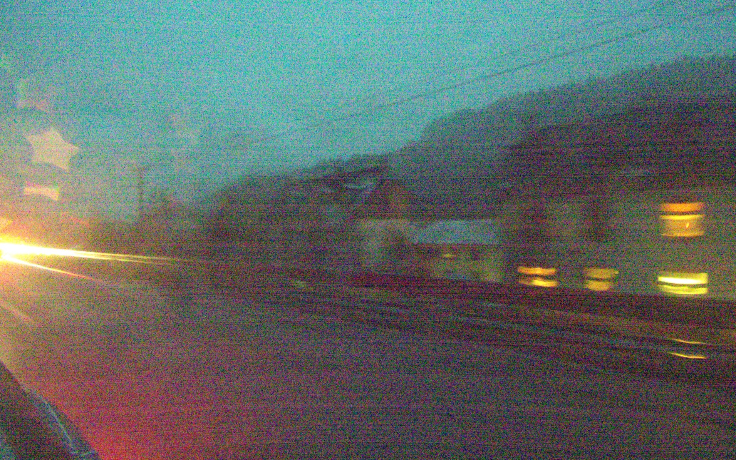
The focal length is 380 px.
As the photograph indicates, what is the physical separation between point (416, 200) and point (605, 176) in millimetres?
19353

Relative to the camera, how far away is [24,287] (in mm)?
11935

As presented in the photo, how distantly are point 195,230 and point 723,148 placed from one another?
38922 millimetres

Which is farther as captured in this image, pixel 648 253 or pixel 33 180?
pixel 648 253

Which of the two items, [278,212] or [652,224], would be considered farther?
[278,212]

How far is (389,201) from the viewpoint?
3556cm

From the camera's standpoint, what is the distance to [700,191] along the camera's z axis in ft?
57.4

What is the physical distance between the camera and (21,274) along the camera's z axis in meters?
16.3

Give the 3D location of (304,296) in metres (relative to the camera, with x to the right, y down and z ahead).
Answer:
(-3.55, 3.60, 21.23)

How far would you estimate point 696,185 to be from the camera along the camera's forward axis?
57.7ft

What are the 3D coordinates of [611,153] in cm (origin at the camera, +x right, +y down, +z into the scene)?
(1292, -398, 2064)

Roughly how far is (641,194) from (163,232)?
47724 mm

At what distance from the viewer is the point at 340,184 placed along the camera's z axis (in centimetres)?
3350

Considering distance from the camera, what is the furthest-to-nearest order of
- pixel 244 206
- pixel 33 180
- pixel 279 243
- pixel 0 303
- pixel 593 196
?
pixel 279 243 > pixel 244 206 > pixel 593 196 > pixel 0 303 > pixel 33 180

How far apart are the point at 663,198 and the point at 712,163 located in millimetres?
2201

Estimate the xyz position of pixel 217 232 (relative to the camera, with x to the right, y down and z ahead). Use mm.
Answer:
(-13876, 220, 35242)

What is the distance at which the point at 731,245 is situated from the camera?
16858mm

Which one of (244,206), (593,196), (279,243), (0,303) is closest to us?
(0,303)

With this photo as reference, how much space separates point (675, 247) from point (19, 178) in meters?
22.9

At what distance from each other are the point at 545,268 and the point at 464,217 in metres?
4.34

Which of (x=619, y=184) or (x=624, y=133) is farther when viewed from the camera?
(x=624, y=133)

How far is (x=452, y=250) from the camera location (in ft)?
62.5

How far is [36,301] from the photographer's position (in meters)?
9.11
